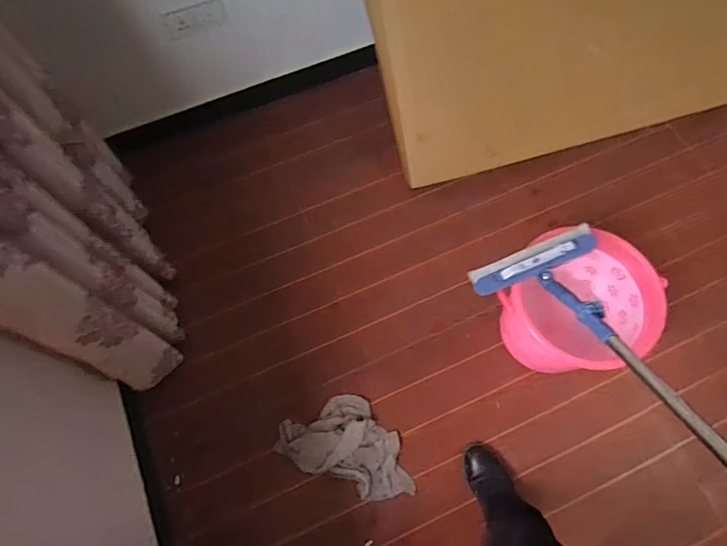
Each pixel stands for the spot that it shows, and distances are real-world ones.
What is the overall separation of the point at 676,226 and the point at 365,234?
100.3 centimetres

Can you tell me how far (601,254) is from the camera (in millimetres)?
1149

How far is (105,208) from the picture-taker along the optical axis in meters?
1.006

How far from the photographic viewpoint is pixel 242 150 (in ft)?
5.695

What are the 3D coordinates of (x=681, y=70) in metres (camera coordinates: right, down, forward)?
(0.970, -0.618, 1.462)

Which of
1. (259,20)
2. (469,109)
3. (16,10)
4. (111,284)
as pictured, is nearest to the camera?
(111,284)

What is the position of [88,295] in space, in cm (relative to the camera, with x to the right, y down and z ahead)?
(-49.0, 4.1, 85.3)

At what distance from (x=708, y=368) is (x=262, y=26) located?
1.722 m

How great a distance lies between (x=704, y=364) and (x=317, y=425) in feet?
3.690

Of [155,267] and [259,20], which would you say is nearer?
[155,267]

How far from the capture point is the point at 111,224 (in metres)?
1.020

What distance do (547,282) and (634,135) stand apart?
0.965 m

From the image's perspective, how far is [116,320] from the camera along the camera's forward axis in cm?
94.5

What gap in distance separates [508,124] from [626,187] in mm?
448

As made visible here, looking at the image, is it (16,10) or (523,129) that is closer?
(16,10)

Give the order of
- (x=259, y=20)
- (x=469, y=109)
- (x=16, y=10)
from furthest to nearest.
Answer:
1. (x=259, y=20)
2. (x=469, y=109)
3. (x=16, y=10)

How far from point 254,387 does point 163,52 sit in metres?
1.035

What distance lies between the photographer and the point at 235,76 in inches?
63.22

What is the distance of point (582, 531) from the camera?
1.143 metres

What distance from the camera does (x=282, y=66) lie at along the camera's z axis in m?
1.665

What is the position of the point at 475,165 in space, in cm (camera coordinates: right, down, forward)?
(34.3, -33.0, 146.7)

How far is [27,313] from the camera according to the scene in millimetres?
808
